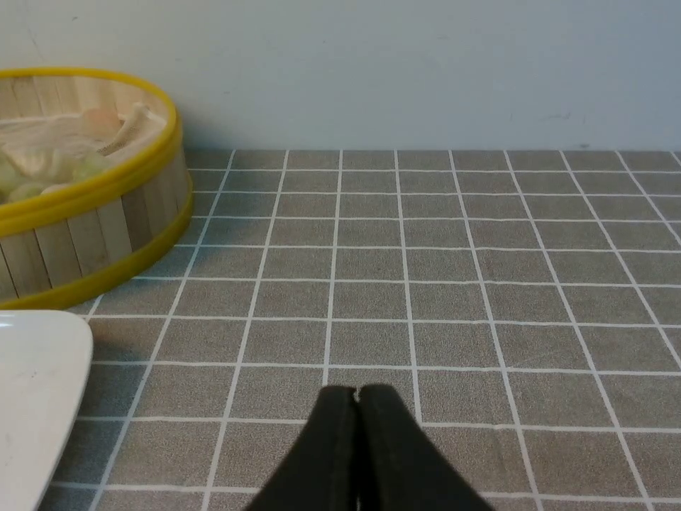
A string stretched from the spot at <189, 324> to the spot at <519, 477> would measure 7.9 inches.
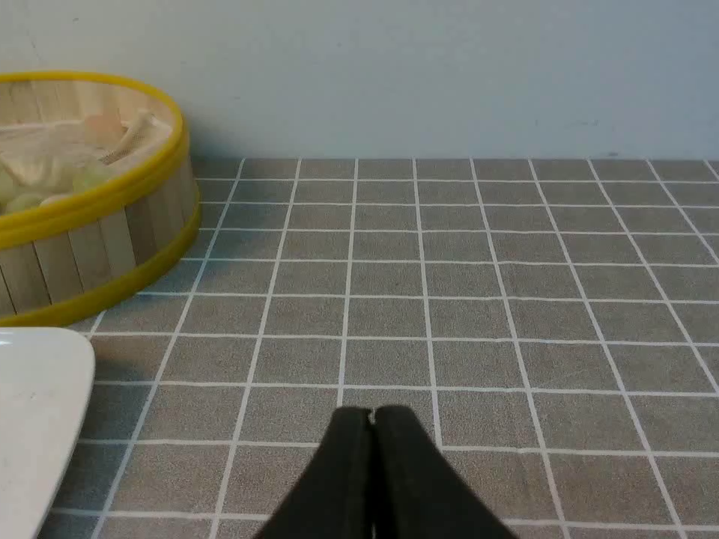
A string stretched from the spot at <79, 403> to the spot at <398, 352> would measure 6.4 inches.
